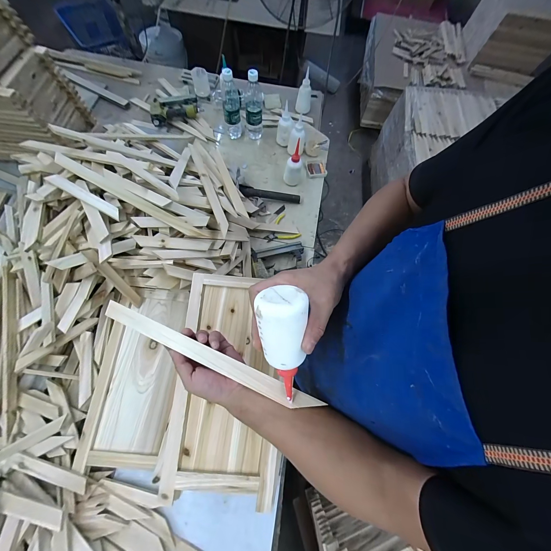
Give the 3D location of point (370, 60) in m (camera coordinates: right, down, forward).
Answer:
(0.629, -1.430, 1.580)

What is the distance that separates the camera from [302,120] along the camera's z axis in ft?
3.288

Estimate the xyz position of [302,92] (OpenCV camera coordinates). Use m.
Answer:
(0.108, -0.742, 0.963)

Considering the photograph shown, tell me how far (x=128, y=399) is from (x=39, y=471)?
199mm

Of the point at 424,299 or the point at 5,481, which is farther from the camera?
the point at 5,481

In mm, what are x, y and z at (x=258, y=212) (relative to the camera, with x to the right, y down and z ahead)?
(-61, -220, 836)

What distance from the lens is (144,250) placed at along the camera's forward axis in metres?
0.610

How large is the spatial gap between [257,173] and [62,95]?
0.680m

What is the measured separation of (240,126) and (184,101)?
0.912 feet

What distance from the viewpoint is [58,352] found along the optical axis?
0.621 m

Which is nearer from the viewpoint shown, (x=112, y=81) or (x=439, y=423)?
(x=439, y=423)

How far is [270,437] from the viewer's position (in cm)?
33.9

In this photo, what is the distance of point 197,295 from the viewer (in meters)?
0.576

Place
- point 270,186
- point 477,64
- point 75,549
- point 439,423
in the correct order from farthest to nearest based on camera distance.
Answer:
point 477,64
point 270,186
point 75,549
point 439,423

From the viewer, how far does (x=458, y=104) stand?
1274mm

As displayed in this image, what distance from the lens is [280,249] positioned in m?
0.771

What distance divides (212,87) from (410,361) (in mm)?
1357

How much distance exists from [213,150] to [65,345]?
80.9 centimetres

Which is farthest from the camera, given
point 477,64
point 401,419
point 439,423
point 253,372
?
point 477,64

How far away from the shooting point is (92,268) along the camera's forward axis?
22.84 inches

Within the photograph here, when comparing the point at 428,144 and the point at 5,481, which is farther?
the point at 428,144

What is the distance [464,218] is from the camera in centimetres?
21.7

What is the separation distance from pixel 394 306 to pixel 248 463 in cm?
44.2
